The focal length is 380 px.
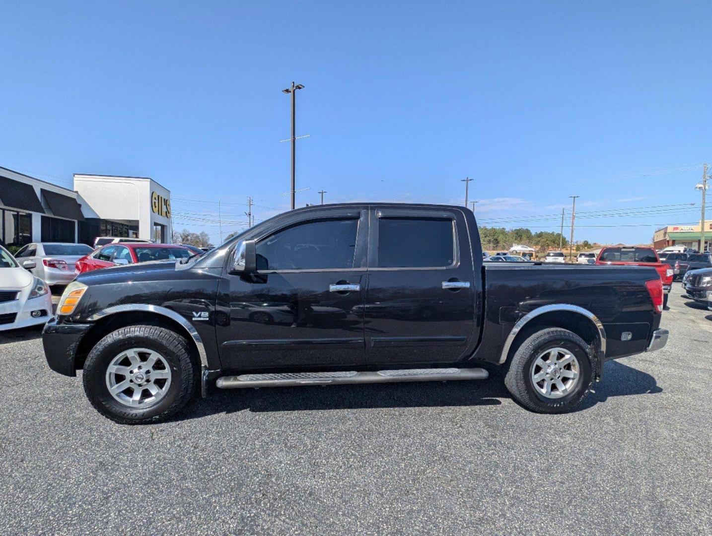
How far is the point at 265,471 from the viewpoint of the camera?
2.55 metres

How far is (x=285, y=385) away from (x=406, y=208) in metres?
1.95

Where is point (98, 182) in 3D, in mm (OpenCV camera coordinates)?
(-19004, -6286, 27719)

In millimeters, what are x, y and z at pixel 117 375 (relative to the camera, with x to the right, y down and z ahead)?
(-2039, 919, 3209)

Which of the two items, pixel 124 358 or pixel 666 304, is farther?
pixel 666 304

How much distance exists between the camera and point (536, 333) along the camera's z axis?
11.5ft

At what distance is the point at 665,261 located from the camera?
20609mm

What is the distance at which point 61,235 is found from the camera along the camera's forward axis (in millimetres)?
24844

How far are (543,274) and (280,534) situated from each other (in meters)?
2.99

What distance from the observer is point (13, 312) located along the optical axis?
215 inches

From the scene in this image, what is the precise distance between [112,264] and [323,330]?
7522mm

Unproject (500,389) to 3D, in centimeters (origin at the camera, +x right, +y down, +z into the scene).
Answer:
(156, 131, 405)

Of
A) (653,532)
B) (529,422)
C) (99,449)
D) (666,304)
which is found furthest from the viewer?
(666,304)

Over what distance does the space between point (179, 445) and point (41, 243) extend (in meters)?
10.8

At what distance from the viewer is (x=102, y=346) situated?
3076 millimetres

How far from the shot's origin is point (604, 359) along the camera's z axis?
363cm

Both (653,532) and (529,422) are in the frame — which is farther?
(529,422)

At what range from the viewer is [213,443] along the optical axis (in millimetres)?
2875

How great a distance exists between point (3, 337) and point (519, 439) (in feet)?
24.2

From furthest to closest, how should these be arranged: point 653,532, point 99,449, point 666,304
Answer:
1. point 666,304
2. point 99,449
3. point 653,532

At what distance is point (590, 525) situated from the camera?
2.10m

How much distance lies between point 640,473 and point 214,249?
3.68 m
